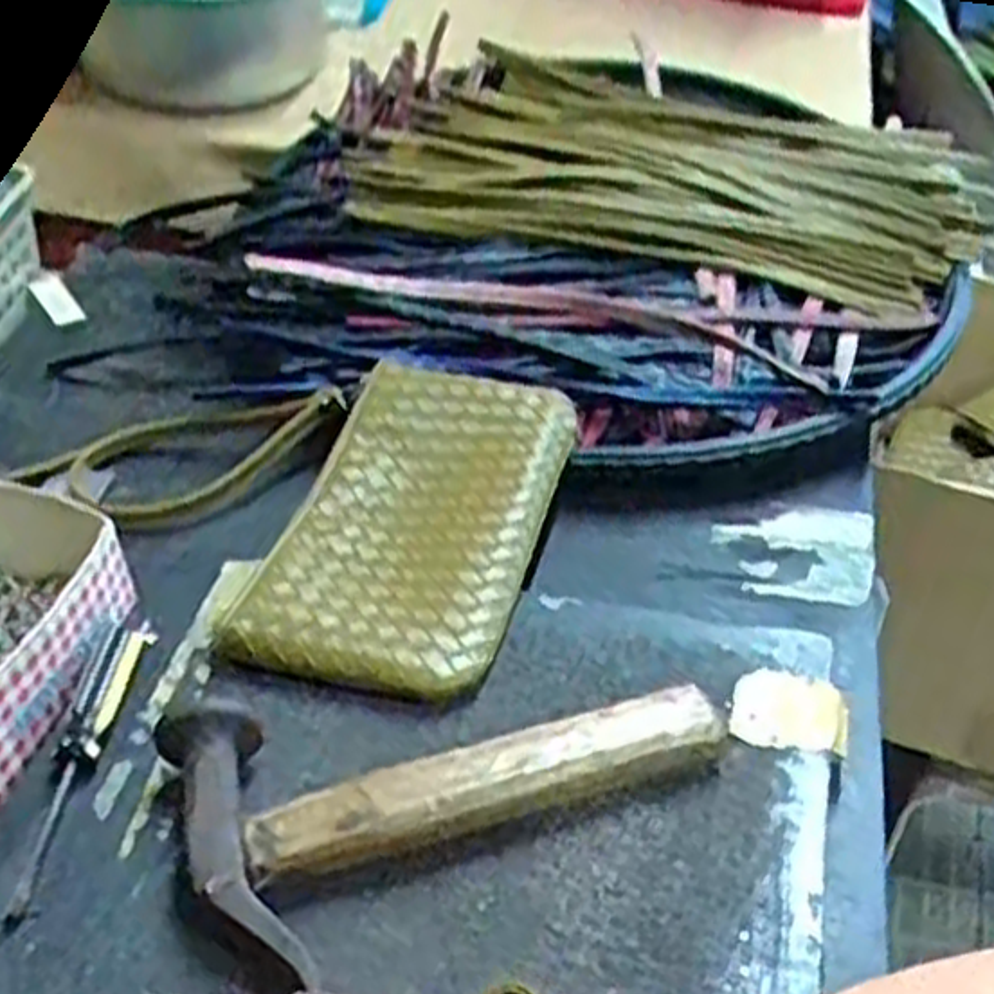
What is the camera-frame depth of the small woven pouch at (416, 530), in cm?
57.3
